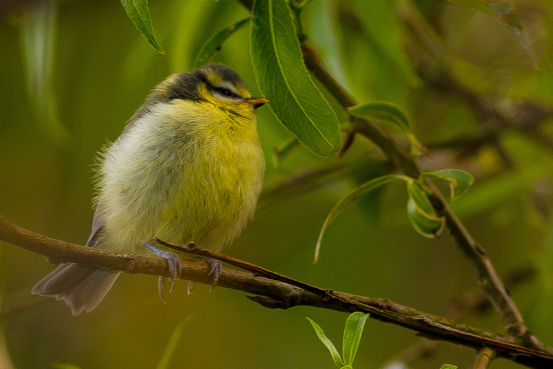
Q1. Between the juvenile blue tit at x=171, y=181 and pixel x=429, y=227, which is further from where the shot was taken?
[A] the juvenile blue tit at x=171, y=181 [B] pixel x=429, y=227
A1. [A]

Q2. camera to the narrow willow leaf at x=351, y=199 distance pls
[A] 0.424 m [B] 1.058 m [C] 0.670 m [D] 0.269 m
A2. [D]

Q3. Depth estimate for the brown branch at x=439, y=204, please.
[A] 0.277 m [B] 0.128 m
A3. [A]

Q4. Let me check the distance from the juvenile blue tit at x=171, y=181 to the brown branch at x=439, y=204.
[A] 0.098 m [B] 0.232 m [C] 0.357 m [D] 0.150 m
A4. [A]

Q5. What depth does the camera see pixel x=193, y=32 at?
[A] 0.351 m [B] 0.245 m
A5. [A]

Q6. Find the depth of pixel x=527, y=276.
[A] 1.348 m [B] 0.384 m [C] 0.719 m [D] 2.525 m
A6. [B]

Q7. Please tell me the depth of pixel x=193, y=19 as seen from the camera.
[A] 0.343 m [B] 0.177 m [C] 0.091 m
A7. [A]

Q8. Pixel x=527, y=276 and the narrow willow leaf at x=351, y=199: distance?
[A] 0.152 m [B] 0.267 m
A8. [A]

